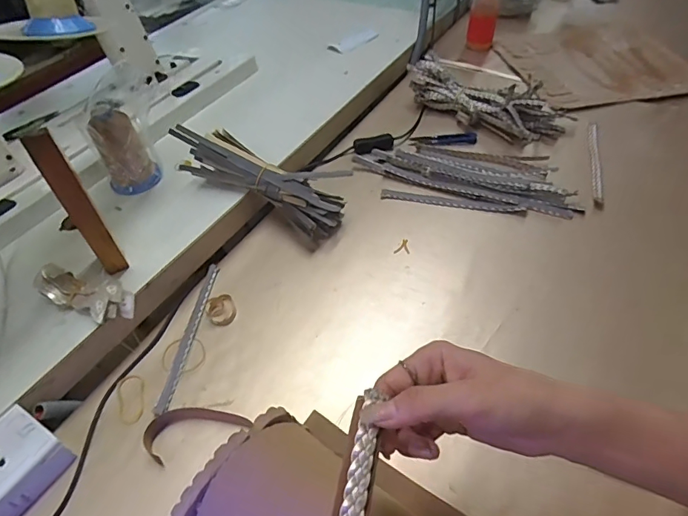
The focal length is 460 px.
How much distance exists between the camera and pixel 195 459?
1.369 ft

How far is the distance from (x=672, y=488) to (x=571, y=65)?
30.02 inches

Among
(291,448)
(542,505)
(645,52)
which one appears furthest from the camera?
(645,52)

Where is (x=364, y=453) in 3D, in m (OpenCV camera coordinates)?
(0.012, 0.109, 0.255)

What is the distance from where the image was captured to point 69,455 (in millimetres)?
425

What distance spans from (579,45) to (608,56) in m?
0.061

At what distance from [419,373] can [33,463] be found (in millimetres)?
351

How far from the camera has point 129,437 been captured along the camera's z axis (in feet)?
1.438

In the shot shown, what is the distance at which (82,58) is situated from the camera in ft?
2.504

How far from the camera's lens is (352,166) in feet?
2.189

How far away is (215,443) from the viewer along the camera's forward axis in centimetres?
42.1

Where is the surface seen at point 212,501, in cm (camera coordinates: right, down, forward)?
(-8.6, 16.0, 30.1)

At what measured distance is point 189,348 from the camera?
498 millimetres

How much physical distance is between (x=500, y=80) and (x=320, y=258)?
0.522m

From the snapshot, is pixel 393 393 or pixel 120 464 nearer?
pixel 393 393

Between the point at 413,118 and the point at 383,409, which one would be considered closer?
the point at 383,409

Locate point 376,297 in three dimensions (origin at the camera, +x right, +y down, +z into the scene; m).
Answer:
(0.037, 0.045, 0.524)

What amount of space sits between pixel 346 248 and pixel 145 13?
97.5cm

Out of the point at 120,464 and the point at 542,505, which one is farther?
the point at 120,464

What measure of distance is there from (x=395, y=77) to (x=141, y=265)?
0.510 metres

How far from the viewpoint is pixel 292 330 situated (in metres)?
0.513

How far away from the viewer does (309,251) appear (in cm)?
58.9

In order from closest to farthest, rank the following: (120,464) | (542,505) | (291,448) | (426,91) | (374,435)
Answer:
(374,435), (291,448), (542,505), (120,464), (426,91)
